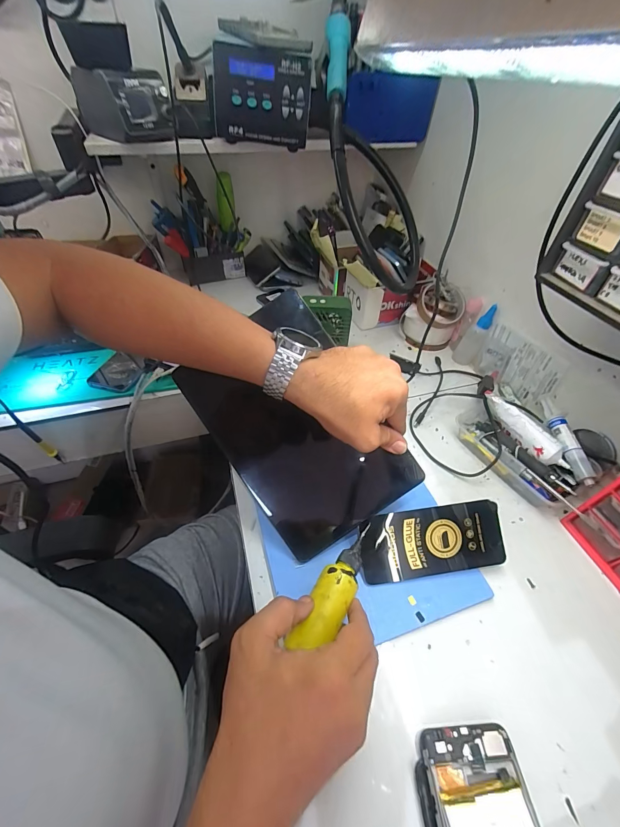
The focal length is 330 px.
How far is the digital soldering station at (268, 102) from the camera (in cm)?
52.4
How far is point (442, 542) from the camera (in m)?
0.356
